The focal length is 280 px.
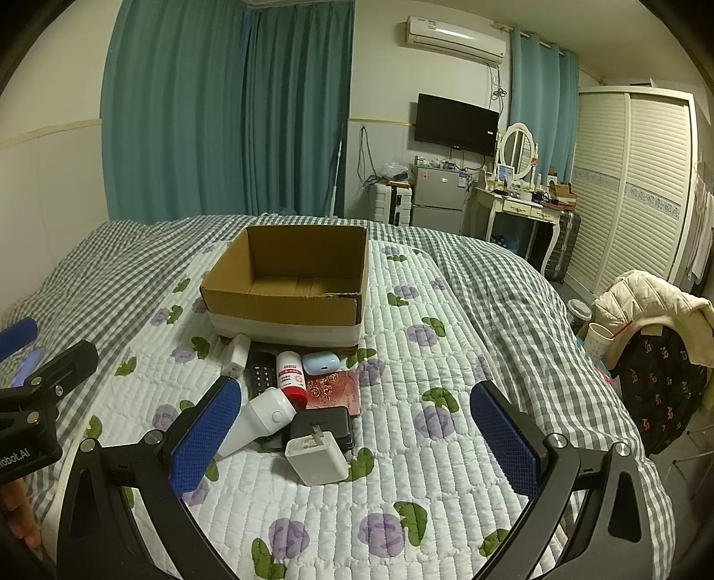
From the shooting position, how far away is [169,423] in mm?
249

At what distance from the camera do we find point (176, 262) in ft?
1.618

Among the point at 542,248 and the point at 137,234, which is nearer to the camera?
the point at 137,234

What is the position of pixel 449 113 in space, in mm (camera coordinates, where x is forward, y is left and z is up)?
(1806, -765, 1535)

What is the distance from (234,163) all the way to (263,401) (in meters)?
2.313

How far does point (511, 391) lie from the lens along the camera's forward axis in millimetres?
285

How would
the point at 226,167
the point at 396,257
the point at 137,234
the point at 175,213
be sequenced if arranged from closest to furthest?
1. the point at 396,257
2. the point at 137,234
3. the point at 175,213
4. the point at 226,167

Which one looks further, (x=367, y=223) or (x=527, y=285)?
(x=367, y=223)

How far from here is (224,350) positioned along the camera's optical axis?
14.90 inches

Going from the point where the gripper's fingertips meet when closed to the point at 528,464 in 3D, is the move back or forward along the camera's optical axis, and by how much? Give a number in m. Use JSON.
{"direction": "back", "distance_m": 0.072}

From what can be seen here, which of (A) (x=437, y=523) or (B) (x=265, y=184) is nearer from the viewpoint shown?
(A) (x=437, y=523)

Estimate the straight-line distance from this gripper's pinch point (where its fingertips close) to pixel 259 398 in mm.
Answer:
182

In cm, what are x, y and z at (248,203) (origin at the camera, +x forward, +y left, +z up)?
(227.1, 99.2, 87.7)

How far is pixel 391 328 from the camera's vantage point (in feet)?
1.372

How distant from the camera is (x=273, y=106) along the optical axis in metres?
1.885

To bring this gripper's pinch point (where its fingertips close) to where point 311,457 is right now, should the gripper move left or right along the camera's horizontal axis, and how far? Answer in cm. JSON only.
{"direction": "left", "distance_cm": 4.4}

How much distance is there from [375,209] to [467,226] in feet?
2.901

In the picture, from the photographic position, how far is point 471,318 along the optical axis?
41.8 centimetres

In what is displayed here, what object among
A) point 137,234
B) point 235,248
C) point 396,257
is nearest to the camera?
point 235,248

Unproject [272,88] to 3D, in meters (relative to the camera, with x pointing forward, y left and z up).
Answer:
(1.796, 0.738, 1.848)

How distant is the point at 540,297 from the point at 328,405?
408 mm

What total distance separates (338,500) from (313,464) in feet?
0.150

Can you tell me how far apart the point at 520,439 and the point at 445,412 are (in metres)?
0.247

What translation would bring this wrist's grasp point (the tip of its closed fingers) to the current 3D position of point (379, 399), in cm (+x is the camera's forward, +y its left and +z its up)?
(19.3, -2.7, -8.5)

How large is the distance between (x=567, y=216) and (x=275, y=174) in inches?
103.61

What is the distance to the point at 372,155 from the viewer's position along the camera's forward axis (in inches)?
82.40

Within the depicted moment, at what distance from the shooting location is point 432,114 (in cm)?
182.6
